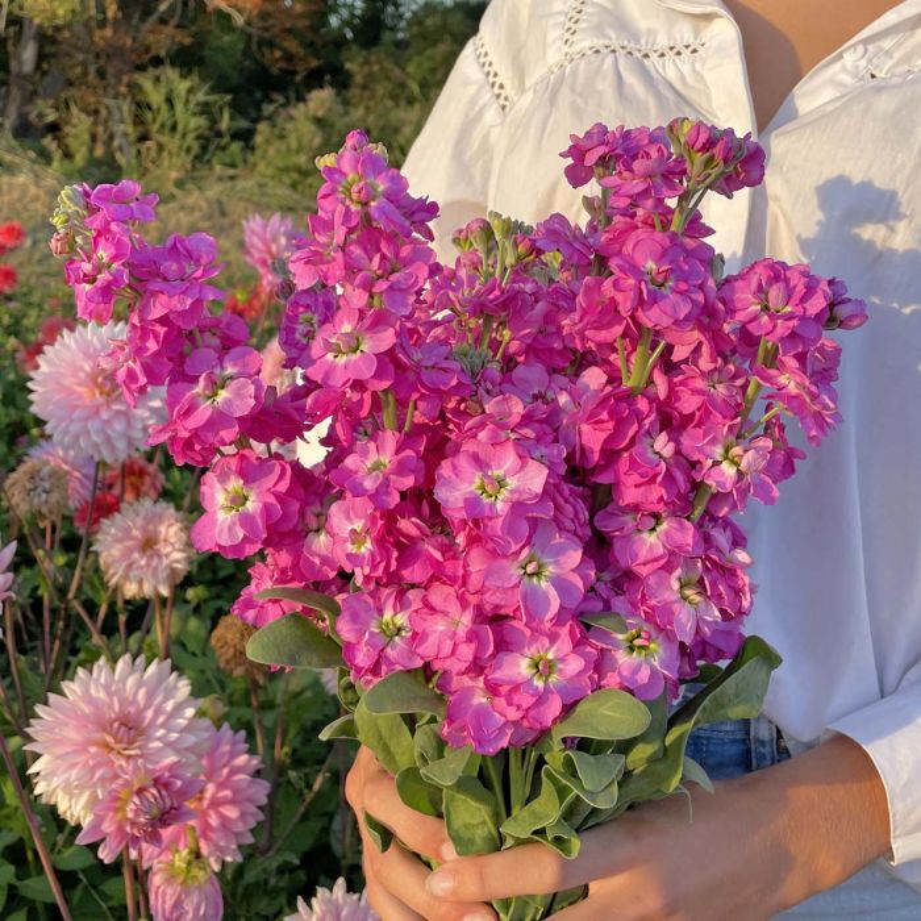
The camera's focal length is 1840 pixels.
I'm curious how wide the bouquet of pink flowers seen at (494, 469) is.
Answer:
35.4 centimetres
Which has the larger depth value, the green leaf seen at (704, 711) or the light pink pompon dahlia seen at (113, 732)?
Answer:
the light pink pompon dahlia
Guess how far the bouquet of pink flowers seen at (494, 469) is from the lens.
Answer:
74.6 centimetres
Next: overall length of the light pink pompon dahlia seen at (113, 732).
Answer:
10.7 centimetres
